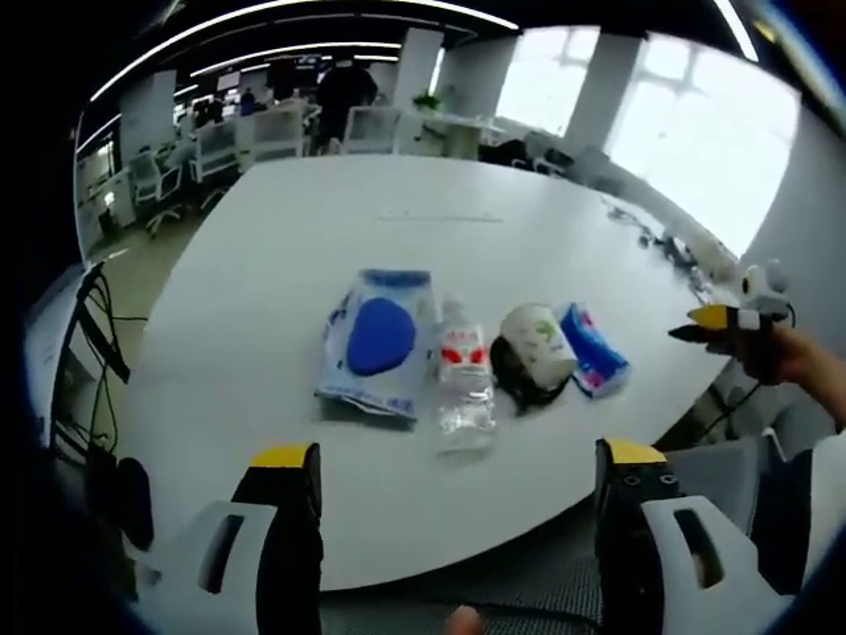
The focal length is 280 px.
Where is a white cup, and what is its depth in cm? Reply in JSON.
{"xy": [530, 327], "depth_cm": 29.7}
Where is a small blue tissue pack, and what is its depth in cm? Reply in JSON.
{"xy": [380, 340], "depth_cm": 31.2}
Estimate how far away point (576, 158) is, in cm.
192.7
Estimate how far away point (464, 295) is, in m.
0.41
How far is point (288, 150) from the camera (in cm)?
158.3
